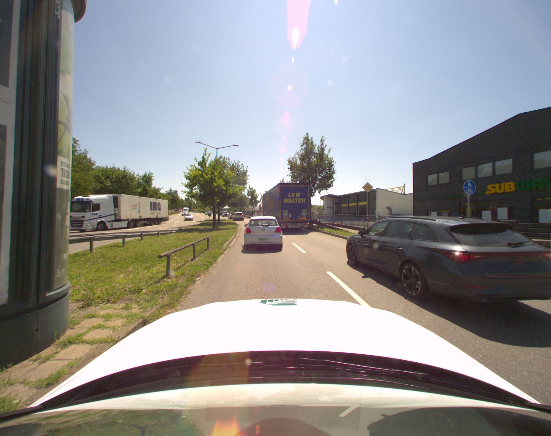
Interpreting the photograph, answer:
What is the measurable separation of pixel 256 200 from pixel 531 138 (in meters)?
50.1

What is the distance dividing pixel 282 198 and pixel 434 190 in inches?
588

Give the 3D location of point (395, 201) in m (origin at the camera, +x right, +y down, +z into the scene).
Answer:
(19.44, -2.70, 36.76)

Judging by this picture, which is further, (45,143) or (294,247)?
(294,247)

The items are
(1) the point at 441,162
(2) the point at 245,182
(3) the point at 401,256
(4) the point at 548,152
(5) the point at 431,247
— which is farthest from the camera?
(2) the point at 245,182

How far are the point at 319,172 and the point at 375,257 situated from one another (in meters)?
18.8

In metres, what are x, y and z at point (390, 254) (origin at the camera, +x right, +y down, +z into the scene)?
(2.41, 0.74, 4.76)

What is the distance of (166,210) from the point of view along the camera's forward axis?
38.7 m

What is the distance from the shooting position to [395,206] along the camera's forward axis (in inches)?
1447

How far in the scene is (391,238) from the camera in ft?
15.7

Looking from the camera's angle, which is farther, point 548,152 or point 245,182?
point 245,182

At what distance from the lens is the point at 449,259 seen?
11.2 feet

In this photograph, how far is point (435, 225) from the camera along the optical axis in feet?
12.6

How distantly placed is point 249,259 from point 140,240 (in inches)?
330

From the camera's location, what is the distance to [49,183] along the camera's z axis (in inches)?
94.2

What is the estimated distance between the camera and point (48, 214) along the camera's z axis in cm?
237

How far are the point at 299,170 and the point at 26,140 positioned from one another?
22619 mm

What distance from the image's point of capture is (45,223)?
2372 millimetres

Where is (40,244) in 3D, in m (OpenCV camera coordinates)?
(-2.39, 0.26, 2.32)

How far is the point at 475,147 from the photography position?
58.9 ft

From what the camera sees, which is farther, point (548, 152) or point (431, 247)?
point (548, 152)

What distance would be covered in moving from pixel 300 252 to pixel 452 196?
18.4 metres

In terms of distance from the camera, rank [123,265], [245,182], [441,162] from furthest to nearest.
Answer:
[245,182] → [441,162] → [123,265]
